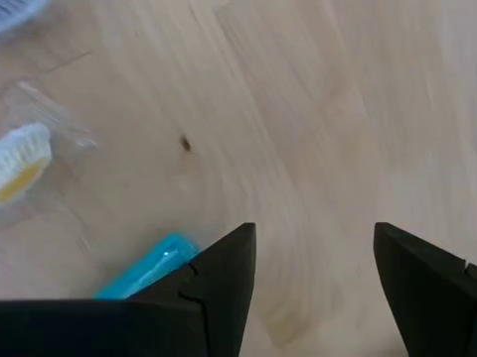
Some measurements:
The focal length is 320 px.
What is the separation between the fingertips and the small blue tube @ x=175, y=251? -> 7.0 centimetres
